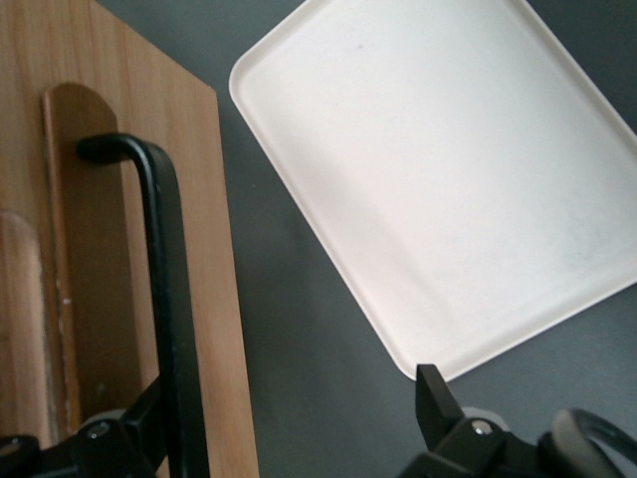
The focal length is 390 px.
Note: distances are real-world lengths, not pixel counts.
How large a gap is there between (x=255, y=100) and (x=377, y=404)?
0.337m

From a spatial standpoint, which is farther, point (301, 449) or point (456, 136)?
point (301, 449)

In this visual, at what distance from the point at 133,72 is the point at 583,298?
1.222 feet

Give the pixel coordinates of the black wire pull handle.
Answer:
(164, 290)

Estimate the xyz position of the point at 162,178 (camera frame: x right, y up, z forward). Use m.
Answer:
(-0.057, 0.021, 0.135)

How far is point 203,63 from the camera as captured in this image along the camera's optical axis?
42.3cm

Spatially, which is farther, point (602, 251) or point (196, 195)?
point (602, 251)

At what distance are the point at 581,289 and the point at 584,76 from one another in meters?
0.182

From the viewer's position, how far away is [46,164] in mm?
136

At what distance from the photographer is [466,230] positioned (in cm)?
35.2

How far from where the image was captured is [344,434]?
39.0 centimetres

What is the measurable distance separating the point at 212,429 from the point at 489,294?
26.4 cm

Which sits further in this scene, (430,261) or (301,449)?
(301,449)

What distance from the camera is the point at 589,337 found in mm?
328

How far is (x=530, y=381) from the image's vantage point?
341 millimetres

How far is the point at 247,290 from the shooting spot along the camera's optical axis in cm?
41.6

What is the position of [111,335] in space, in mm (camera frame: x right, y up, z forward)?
(-81, -37, 147)

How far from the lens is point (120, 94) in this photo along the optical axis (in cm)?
17.7
